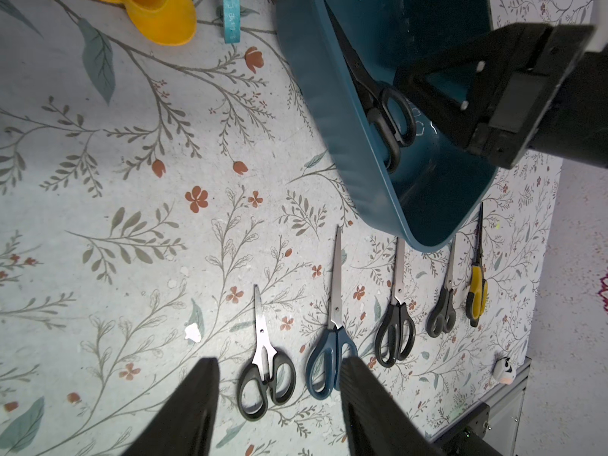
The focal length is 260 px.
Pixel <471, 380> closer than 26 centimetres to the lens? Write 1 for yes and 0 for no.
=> 0
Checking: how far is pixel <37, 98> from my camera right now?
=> 12.3 centimetres.
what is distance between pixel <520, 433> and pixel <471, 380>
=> 39.1 centimetres.
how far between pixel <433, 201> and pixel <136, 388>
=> 30.8 centimetres.
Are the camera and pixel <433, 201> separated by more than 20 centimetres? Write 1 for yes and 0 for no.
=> 1
